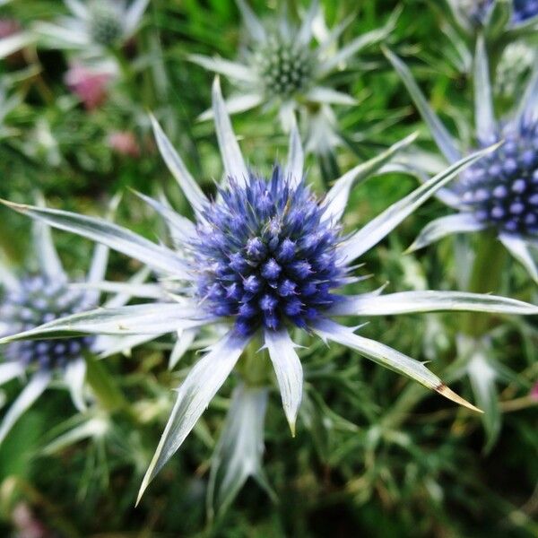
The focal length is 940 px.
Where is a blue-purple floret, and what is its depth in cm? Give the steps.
Location: (267, 255)
Edge pixels: (253, 174), (276, 328)
Size in the image = √((276 − 253)² + (328 − 174)²) = 156 px
Actual size ≈ 2.4 cm
Distance = focal length × actual size / size in the image = 940 × 2.4 / 156 = 14.5 cm
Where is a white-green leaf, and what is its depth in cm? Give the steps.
Location: (195, 400)
Edge pixels: (136, 502), (235, 334)
Size in the image = √((235 − 136)² + (502 − 334)²) = 195 px
Actual size ≈ 2.7 cm
Distance = focal length × actual size / size in the image = 940 × 2.7 / 195 = 13.0 cm
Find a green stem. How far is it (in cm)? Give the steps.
Location: (484, 282)
Edge pixels: (473, 336), (493, 233)
Size in the image = √((493 − 473)² + (336 − 233)²) = 105 px
Actual size ≈ 1.9 cm
Distance = focal length × actual size / size in the image = 940 × 1.9 / 105 = 17.0 cm
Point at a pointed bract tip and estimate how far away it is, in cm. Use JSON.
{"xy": [455, 398], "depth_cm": 12.1}
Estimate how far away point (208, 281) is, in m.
0.143
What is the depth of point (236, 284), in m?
0.141
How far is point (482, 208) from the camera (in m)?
0.164
